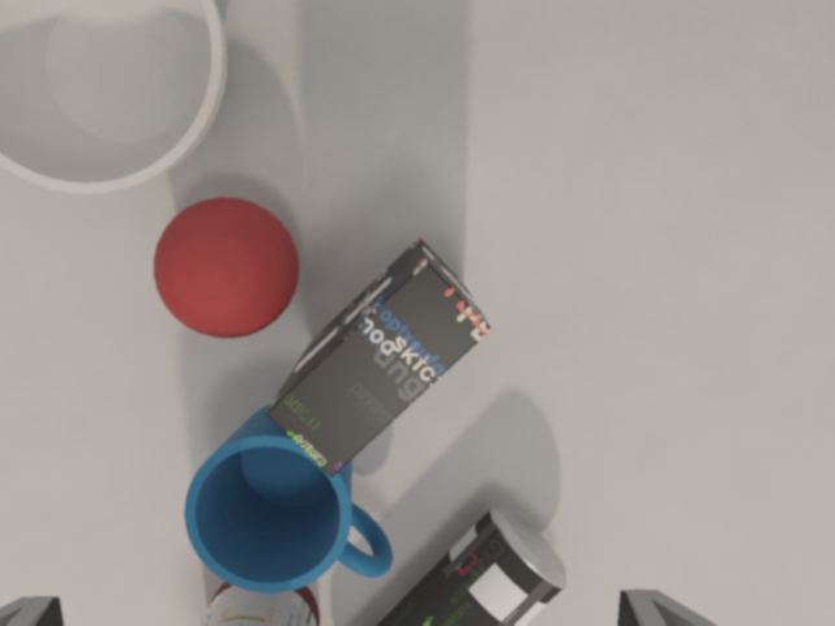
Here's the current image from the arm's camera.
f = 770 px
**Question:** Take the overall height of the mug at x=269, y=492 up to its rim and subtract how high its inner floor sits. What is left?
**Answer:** 0.073 m

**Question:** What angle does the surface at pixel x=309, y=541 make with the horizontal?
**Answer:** 86°

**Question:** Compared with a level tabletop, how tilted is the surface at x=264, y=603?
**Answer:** 90°

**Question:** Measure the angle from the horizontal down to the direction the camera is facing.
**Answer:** 81°

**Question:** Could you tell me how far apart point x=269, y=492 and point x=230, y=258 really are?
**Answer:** 0.146 m

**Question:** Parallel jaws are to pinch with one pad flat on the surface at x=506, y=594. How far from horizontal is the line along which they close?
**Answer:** 85°

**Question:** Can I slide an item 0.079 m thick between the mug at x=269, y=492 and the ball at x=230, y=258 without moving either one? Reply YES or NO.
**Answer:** NO

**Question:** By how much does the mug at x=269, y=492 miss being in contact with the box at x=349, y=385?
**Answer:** 0.016 m

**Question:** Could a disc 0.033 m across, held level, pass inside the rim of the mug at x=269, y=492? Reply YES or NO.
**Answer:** YES

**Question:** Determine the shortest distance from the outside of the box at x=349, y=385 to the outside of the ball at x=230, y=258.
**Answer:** 0.020 m

